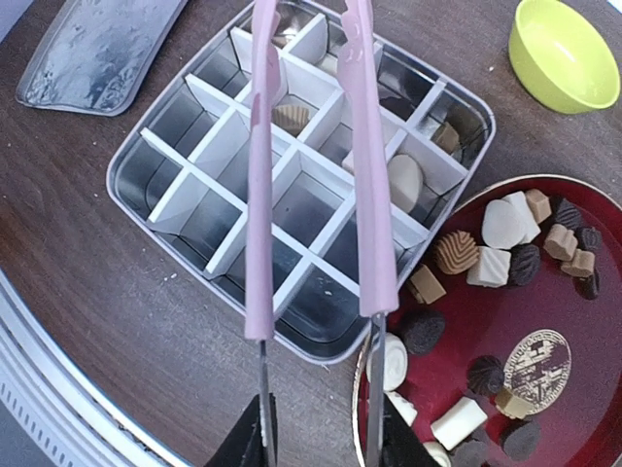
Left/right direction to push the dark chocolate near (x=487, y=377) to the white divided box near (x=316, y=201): left.
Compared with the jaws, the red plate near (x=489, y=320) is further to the right in the image.
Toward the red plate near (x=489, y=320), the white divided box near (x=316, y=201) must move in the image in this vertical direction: down.
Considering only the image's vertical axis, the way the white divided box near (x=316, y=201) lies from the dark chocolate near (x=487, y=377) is up.
